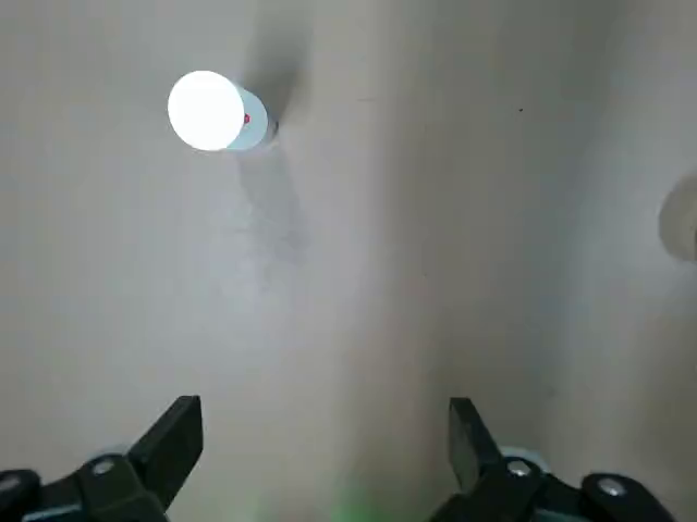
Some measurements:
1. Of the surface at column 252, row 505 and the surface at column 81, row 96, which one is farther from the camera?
The surface at column 252, row 505
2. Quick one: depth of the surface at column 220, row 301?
Approx. 55.6 cm
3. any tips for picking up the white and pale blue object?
close the fingers gently around its pale blue sides so it doesn't tip or slip.
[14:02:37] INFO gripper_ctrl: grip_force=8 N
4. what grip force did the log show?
the log showed a grip force of 8 N.
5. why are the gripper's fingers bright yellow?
they're not yellow, the gripper's fingers are black.
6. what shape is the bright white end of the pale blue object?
round, like a disc
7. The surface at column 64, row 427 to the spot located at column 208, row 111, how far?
Approx. 53.6 cm
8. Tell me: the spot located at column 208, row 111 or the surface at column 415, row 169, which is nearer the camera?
The spot located at column 208, row 111
